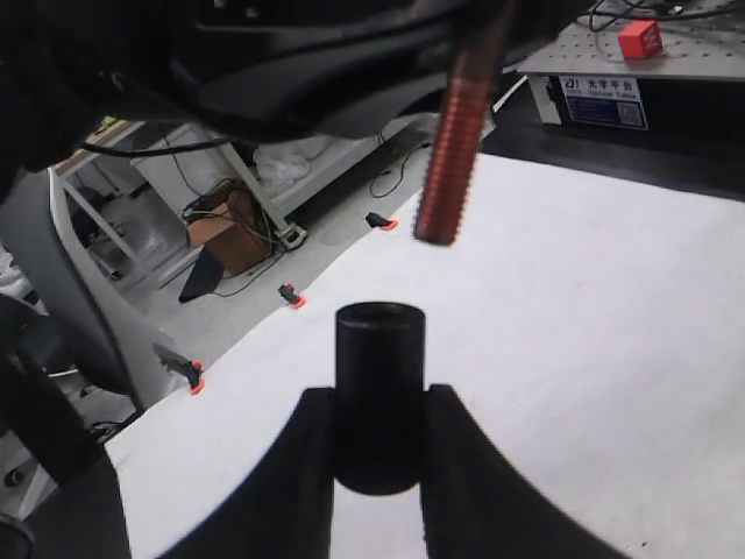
[INFO] the black sleeve measured width: 1.7 cm.
[INFO] measured depth of the black sleeve: 10.7 cm.
